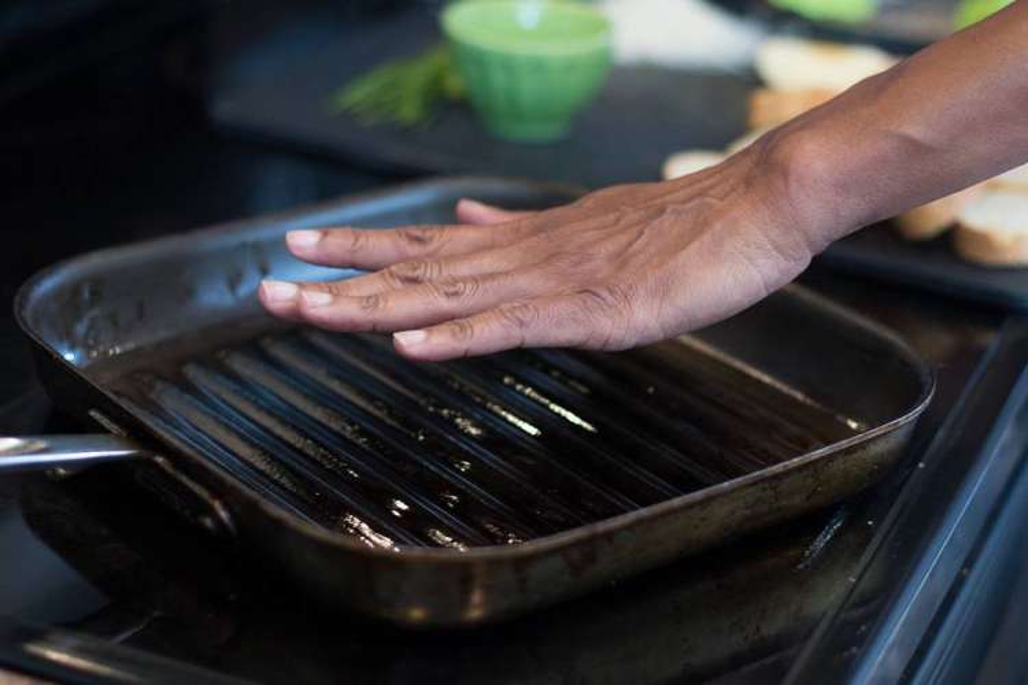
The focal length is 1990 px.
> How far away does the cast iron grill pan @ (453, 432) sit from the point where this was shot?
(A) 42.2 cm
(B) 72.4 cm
(B) 72.4 cm
